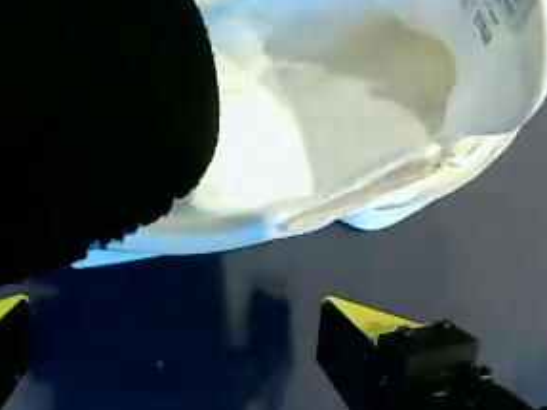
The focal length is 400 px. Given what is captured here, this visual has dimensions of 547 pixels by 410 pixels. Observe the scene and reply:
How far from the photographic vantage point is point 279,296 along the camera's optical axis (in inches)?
8.06

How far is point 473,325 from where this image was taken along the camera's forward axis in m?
0.243

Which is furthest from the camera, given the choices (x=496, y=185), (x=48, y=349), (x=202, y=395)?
(x=496, y=185)

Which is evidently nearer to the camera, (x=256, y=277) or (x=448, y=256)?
(x=256, y=277)

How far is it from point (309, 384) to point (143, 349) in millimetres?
92

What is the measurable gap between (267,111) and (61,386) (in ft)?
0.567

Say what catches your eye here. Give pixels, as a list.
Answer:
- shoe [361,71]

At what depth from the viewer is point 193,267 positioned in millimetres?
193

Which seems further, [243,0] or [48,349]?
[48,349]

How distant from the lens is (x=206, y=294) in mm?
194

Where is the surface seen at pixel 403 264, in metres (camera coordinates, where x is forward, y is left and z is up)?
(0.227, -0.077, -0.035)

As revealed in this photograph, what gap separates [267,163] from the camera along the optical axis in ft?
0.612

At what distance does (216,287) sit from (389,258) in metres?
0.100

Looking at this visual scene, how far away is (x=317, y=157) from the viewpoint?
19.4 centimetres

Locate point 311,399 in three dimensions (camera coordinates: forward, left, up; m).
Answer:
(0.208, -0.026, -0.109)

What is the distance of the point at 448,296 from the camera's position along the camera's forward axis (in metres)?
0.236

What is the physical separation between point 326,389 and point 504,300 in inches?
5.74

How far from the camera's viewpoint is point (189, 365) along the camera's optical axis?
0.624 ft
